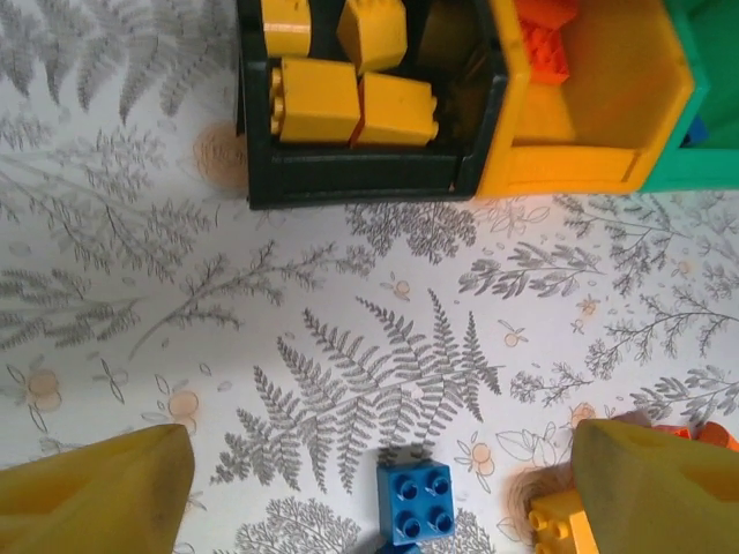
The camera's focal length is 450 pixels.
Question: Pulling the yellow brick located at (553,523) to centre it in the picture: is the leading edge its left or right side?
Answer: left

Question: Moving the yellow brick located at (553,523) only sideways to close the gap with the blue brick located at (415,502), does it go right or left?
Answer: left

